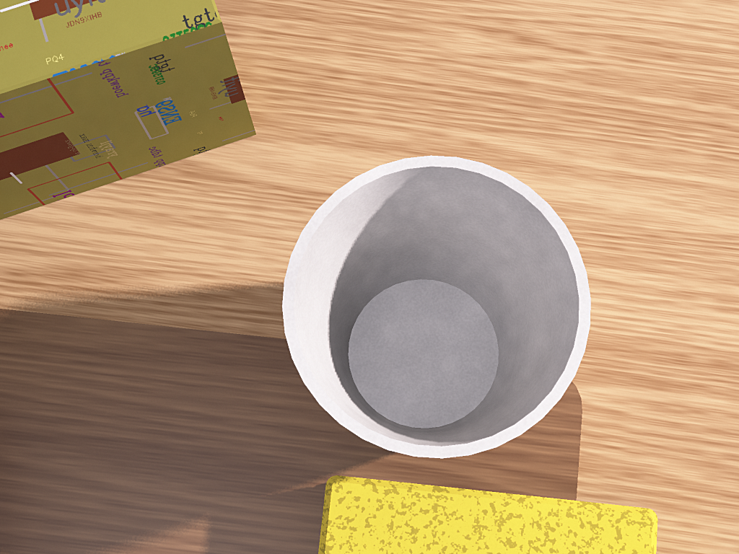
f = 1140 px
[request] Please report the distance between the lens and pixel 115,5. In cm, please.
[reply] 31.3 cm
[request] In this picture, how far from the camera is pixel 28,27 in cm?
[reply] 31.2 cm
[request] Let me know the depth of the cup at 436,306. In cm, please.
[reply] 38.5 cm
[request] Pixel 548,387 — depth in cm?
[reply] 29.8 cm
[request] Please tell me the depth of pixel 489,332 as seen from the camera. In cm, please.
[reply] 38.3 cm
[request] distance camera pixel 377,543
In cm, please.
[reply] 34.1 cm
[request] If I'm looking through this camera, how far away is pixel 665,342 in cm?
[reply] 38.6 cm
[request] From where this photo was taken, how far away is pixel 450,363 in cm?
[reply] 38.1 cm
